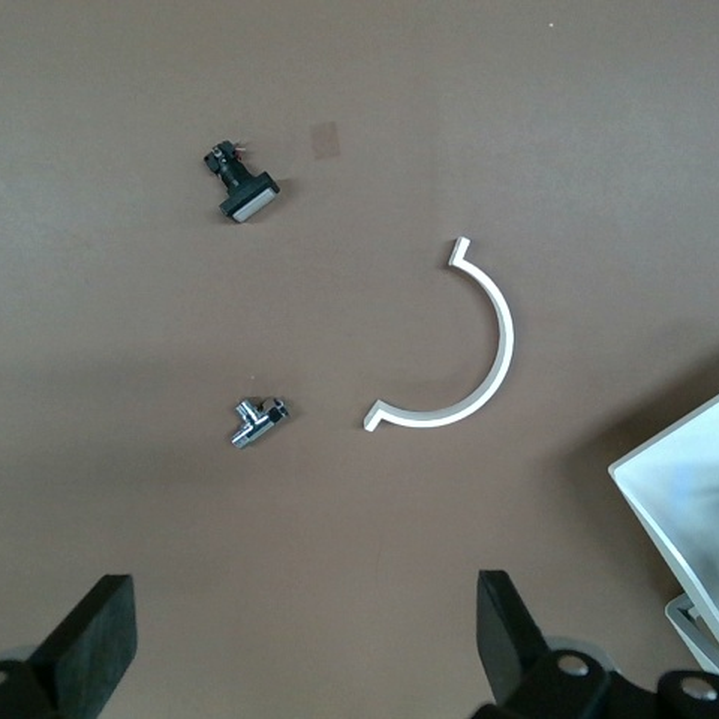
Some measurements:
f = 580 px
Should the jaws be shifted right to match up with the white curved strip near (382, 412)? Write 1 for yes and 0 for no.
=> 1
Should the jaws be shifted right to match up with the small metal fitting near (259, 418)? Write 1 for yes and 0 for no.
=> 0
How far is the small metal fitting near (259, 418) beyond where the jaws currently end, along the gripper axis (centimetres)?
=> 36.9 centimetres
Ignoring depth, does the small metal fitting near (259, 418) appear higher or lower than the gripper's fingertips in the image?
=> higher
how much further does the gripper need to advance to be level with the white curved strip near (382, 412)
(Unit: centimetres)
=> 37.1 centimetres
